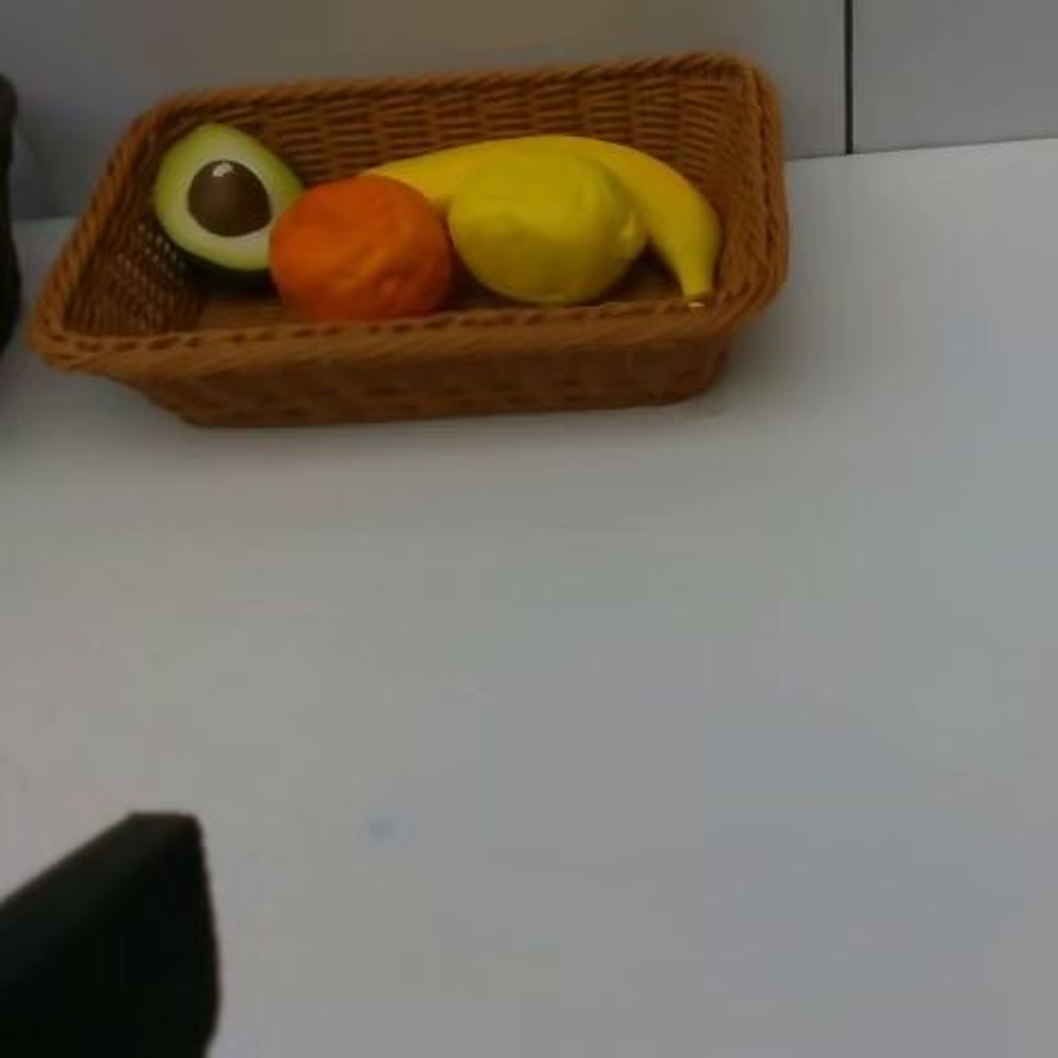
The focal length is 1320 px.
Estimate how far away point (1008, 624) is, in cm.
46.4
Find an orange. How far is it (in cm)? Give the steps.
Position in the image: (360, 247)
Opposite edges: (271, 251), (450, 245)
Span in pixels = √((450 − 271)² + (251 − 245)²) = 179 px
Real span ≈ 7.2 cm
Distance from the camera = focal length × real span ÷ span in pixels = 1320 × 7.2 ÷ 179 = 53.1 cm
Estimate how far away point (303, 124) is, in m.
0.626
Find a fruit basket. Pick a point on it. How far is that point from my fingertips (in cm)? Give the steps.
Where the fingertips would meet: at (752, 879), depth ≈ 12.0 cm
Fruit basket: at (128, 314), depth ≈ 56.5 cm
Forward = object depth − fingertip depth = 56.5 − 12.0 = 44.5 cm
Right of the fingertips ≈ -24.6 cm
Down from the fingertips ≈ -12.5 cm
Distance = √(forward² + right² + down²) = √(44.5² + (-24.6)² + (-12.5)²) = 52.4 cm
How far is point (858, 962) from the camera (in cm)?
38.6
